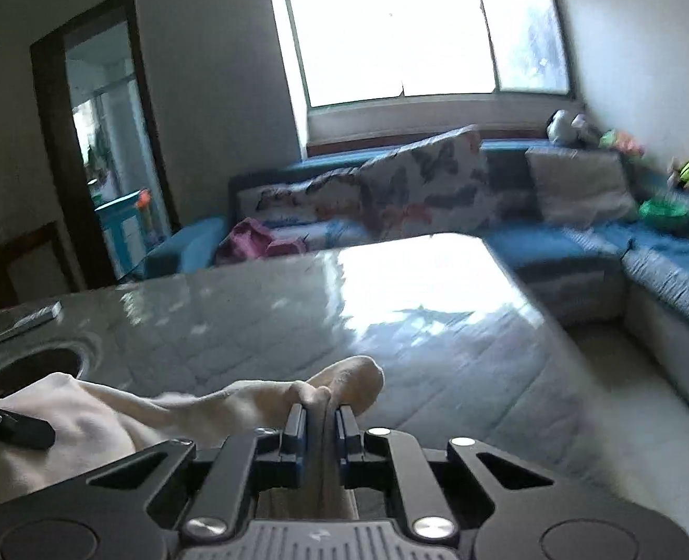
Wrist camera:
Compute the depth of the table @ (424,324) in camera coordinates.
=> 0.35 m.
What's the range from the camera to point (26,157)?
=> 1.89 m.
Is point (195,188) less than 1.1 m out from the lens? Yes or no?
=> No.
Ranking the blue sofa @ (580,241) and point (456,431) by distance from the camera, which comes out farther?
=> The blue sofa @ (580,241).
